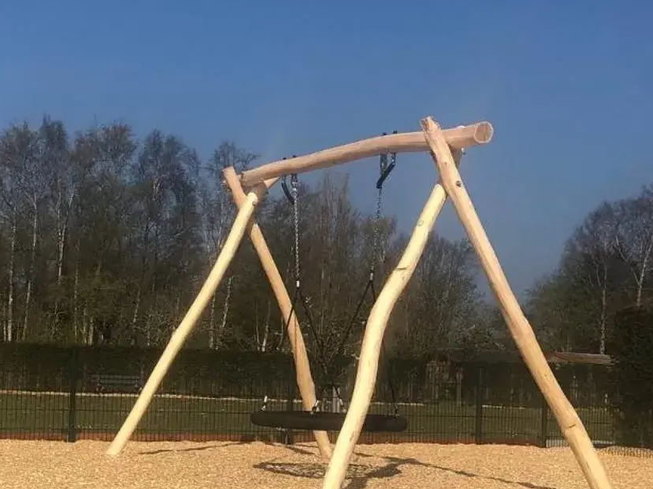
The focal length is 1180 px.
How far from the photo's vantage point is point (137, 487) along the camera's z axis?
38.2ft

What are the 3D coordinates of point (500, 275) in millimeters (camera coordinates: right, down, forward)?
(1640, 308, 11390)

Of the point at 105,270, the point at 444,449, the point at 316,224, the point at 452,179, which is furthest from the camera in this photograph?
the point at 105,270

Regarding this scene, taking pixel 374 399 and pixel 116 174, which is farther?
pixel 116 174

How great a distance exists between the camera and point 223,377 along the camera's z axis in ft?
73.0

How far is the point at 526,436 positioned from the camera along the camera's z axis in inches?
820

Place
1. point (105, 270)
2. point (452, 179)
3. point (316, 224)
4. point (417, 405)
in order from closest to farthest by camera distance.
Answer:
point (452, 179) < point (417, 405) < point (316, 224) < point (105, 270)

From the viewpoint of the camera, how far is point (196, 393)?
2263 cm

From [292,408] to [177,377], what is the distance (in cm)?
528

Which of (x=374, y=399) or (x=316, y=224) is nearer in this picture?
(x=374, y=399)

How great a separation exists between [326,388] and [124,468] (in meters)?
2.56

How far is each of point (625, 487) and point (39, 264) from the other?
36.1 metres

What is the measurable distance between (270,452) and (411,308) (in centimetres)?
2672

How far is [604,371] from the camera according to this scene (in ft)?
72.3

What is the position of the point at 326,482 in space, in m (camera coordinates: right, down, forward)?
(0.00, 2.18, 10.73)

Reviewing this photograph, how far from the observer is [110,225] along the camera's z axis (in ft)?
156

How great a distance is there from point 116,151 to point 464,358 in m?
19.5

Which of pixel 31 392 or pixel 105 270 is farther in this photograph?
pixel 105 270

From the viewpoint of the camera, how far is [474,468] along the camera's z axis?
50.6 feet

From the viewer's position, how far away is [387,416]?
11064mm

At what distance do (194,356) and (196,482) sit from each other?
35.6ft

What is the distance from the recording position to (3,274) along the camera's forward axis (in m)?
46.0

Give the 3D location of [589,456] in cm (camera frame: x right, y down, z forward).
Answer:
(258, 211, 1176)
